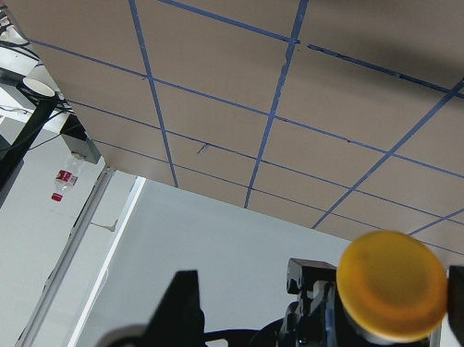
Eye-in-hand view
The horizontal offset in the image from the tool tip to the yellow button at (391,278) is 22 millimetres right.
